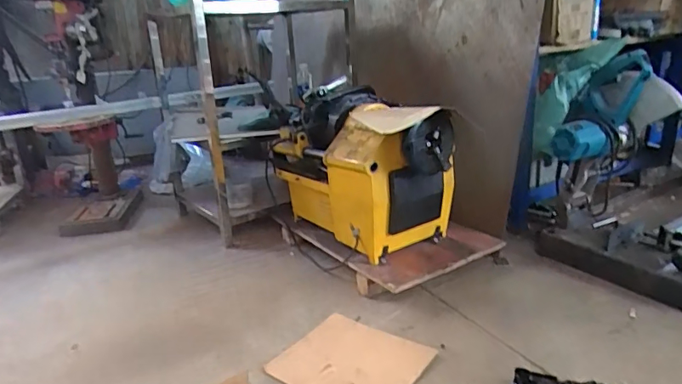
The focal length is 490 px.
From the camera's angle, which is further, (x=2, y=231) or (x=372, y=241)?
(x=2, y=231)

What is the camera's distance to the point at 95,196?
2360 mm

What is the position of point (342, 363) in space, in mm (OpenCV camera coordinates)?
(3, 381, 1094)

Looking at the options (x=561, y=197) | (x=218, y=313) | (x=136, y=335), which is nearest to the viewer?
(x=136, y=335)

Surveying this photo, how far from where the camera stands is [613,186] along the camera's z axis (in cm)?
212.0

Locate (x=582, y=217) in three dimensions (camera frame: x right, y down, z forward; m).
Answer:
(0.749, 0.078, 1.526)

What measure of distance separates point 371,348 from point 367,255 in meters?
0.289

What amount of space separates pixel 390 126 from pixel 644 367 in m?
0.790

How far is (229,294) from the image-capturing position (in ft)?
4.853

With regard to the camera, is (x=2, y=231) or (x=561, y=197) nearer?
(x=561, y=197)

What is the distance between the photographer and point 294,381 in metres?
1.058

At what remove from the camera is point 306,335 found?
3.962 ft

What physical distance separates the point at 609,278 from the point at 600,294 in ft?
0.246

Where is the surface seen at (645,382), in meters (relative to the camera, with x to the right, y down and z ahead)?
(0.630, 0.395, 1.020)

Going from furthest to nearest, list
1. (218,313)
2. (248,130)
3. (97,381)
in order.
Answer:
(248,130), (218,313), (97,381)

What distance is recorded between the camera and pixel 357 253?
1380mm

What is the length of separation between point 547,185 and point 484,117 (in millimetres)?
420

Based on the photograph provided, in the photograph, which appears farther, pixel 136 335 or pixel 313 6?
pixel 313 6

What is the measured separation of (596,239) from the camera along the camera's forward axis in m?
1.469

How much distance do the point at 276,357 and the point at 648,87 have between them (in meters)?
1.202

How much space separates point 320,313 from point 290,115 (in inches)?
26.51

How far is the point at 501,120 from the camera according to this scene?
4.867ft

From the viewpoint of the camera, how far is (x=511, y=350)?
3.565ft
